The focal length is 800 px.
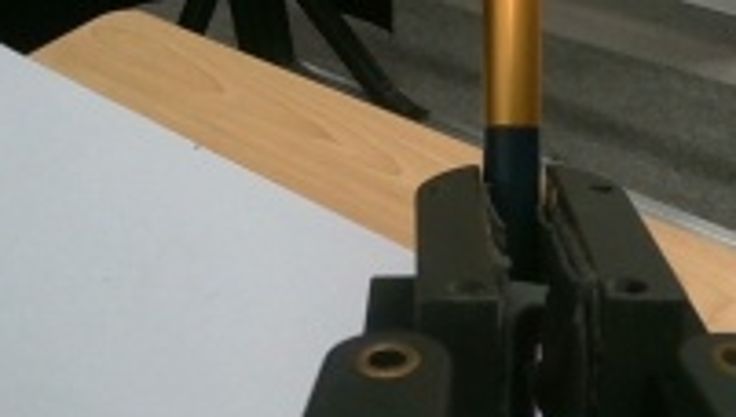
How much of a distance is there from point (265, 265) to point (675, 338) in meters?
0.301

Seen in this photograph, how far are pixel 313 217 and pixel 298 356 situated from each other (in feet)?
0.261

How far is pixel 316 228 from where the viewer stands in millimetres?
381

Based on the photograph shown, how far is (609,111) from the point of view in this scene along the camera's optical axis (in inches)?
57.23

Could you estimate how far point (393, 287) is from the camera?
93 millimetres

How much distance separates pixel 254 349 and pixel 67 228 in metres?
0.125

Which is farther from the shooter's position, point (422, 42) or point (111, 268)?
point (422, 42)

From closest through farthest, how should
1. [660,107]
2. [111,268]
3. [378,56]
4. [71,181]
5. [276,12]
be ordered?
[111,268] < [71,181] < [660,107] < [276,12] < [378,56]

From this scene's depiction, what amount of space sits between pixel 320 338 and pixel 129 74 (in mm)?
273

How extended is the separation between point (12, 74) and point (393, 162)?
24.1 centimetres

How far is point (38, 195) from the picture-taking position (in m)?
0.414

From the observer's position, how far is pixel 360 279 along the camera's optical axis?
35.6cm

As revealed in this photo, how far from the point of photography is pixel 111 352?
34.0 centimetres

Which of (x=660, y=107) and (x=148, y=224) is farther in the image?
(x=660, y=107)

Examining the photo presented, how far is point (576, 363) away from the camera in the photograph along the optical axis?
0.079 metres

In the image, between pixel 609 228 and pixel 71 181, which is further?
pixel 71 181

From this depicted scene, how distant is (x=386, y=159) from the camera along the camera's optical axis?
1.459 feet

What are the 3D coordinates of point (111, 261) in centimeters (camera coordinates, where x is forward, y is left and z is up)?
(37.8, 11.7, -2.4)

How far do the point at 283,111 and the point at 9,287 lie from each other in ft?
0.604

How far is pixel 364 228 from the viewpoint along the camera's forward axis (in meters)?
0.378

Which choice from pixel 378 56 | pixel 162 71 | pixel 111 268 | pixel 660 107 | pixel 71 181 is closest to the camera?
pixel 111 268

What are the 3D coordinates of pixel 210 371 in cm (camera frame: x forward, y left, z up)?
(32.8, 6.3, -6.6)

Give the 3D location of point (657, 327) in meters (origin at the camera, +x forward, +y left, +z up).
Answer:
(0.076, -0.028, -0.012)
